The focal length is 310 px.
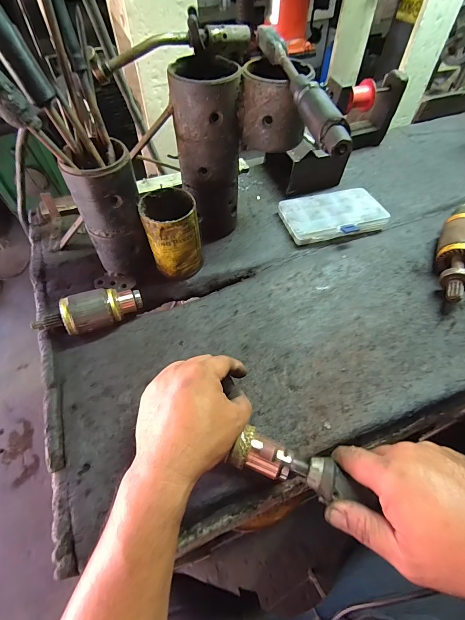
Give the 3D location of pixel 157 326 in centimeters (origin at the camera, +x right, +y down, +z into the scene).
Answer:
(-10.7, 2.3, 44.3)

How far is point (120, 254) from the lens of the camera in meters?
0.45

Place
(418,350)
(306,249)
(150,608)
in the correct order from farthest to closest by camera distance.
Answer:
(306,249) → (418,350) → (150,608)

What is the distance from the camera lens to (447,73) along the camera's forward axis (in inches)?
49.03

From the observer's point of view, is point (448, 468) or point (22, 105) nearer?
point (448, 468)

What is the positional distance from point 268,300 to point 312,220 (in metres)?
0.17

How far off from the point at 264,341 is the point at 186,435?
0.20 m

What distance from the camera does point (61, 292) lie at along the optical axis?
466 mm

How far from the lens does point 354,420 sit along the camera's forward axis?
1.207ft

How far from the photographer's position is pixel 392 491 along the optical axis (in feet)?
0.77

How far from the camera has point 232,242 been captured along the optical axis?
53.0 cm

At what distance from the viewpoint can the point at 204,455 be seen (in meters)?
0.27

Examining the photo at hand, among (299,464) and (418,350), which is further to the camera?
(418,350)

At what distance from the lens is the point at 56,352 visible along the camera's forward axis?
408mm

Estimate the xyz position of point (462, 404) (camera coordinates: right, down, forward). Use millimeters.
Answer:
(313, 129, 420)

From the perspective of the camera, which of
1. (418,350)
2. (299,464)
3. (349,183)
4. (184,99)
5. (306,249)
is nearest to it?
(299,464)

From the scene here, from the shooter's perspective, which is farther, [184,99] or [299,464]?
[184,99]

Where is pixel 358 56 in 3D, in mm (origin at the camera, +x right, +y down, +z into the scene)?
(406, -815, 991)

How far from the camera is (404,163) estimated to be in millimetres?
680

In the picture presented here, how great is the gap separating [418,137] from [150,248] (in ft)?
2.33

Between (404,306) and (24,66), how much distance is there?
0.54 metres

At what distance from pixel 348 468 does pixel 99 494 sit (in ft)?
0.82

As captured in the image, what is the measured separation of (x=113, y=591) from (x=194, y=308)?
0.31 meters
